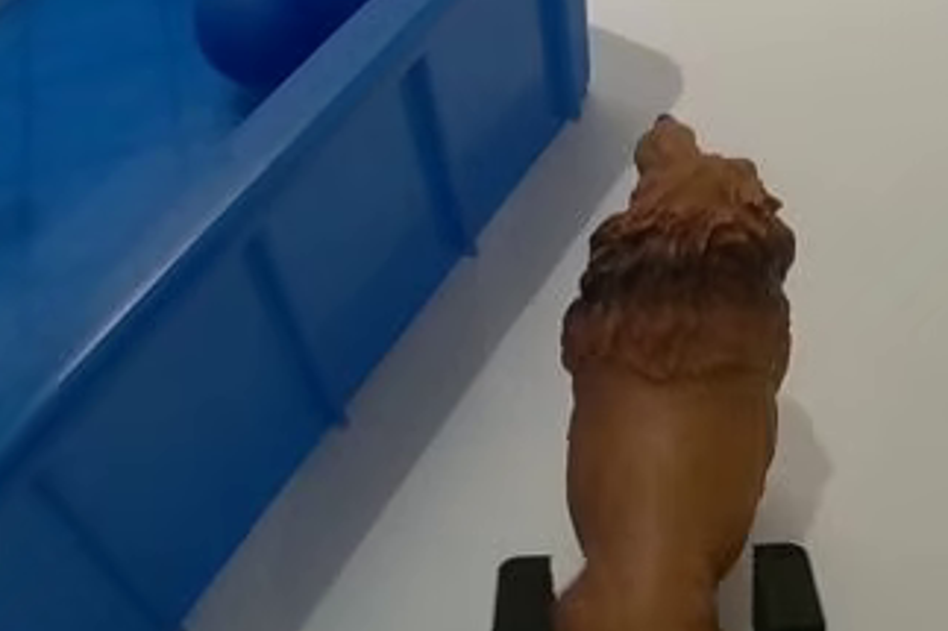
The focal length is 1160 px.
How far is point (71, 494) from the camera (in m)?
0.158
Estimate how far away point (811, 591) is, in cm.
16.2
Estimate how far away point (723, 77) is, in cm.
28.4
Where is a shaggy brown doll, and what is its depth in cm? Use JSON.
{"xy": [673, 388], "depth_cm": 16.6}
